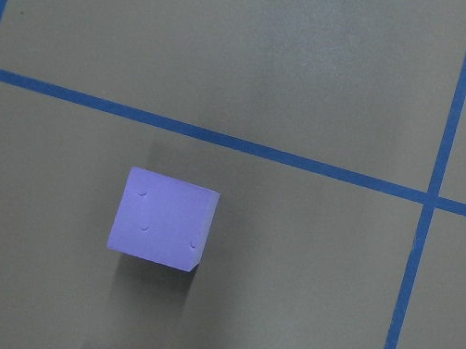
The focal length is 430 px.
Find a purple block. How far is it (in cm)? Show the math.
Pixel: (165, 213)
Endpoints: (151, 261), (175, 180)
Size in pixels = sqrt((175 - 151)^2 + (261 - 180)^2) = 84 px
True size: about 6.0 cm
Distance from the camera = focal length * true size / size in pixels = 430 * 6.0 / 84 = 30.7 cm
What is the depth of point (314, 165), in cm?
36.9
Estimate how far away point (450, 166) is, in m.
0.371
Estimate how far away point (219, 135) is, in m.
0.369
